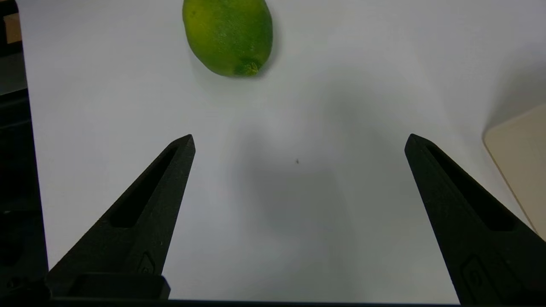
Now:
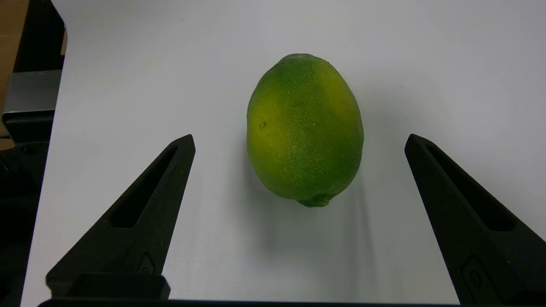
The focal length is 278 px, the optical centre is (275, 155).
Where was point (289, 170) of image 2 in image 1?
[217, 38]
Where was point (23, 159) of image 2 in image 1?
[6, 139]
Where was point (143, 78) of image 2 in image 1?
[98, 25]
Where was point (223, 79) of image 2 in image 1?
[164, 13]
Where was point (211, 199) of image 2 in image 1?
[175, 102]
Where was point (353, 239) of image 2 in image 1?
[289, 107]
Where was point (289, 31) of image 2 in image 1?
out of view
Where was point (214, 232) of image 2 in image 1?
[183, 125]
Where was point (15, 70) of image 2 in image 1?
out of view
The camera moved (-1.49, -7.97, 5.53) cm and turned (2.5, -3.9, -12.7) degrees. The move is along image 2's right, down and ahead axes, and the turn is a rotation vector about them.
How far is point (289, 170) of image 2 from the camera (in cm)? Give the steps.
Match in image 1: (217, 38)
Lens distortion: small
Corrected for the turn = (217, 38) rotated by (-2.5, 3.9, 12.7) degrees = (262, 45)
Disparity in y = 45 − 170 = -125 px
Pixels from centre = 45 − 155 = -110 px
Depth = (focal length × move down − pixels from centre × move ahead) / disparity = (278 × (-7.97) − (-110) × 5.53) / (-125) = (-2215.66 − (-608.3)) / (-125) = -1607.36 / (-125) = 12.9 cm
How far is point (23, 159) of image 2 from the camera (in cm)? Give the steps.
Match in image 1: (6, 139)
Lens distortion: small
Corrected for the turn = (6, 139) rotated by (-2.5, 3.9, 12.7) degrees = (50, 99)
Disparity in y = 99 − 159 = -60 px
Pixels from centre = 99 − 155 = -56 px
Depth = (focal length × move down − pixels from centre × move ahead) / disparity = (278 × (-7.97) − (-56) × 5.53) / (-60) = (-2215.66 − (-309.68)) / (-60) = -1905.98 / (-60) = 31.8 cm
